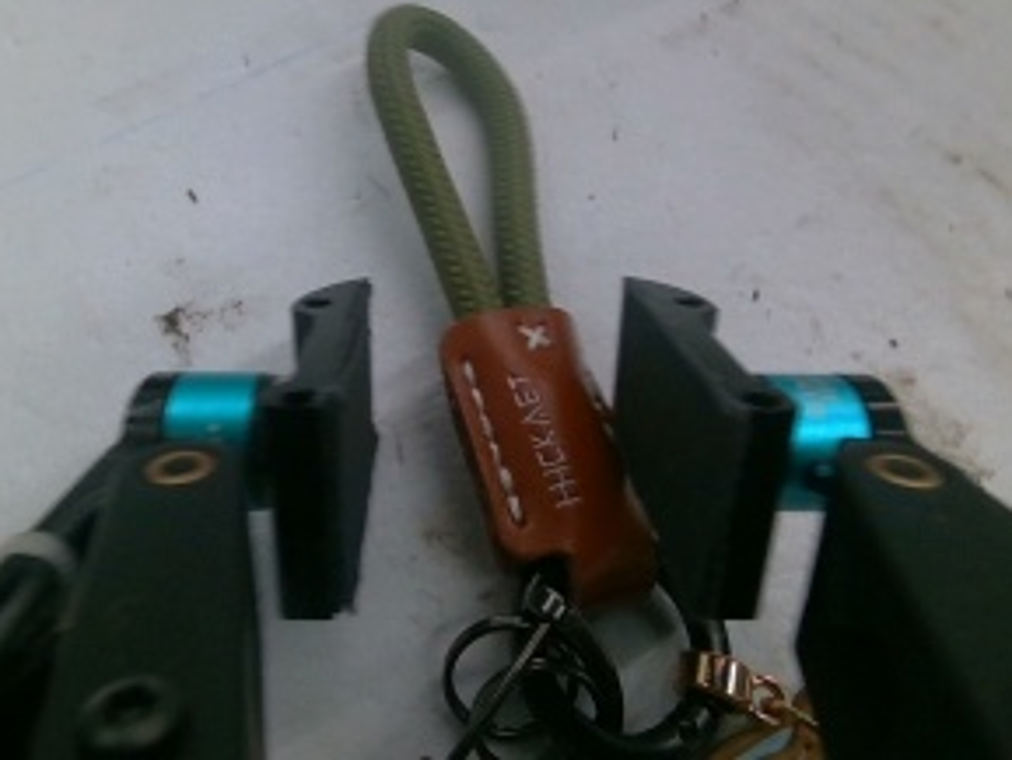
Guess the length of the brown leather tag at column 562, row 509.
3.7 cm
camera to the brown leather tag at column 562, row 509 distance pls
8.8 cm
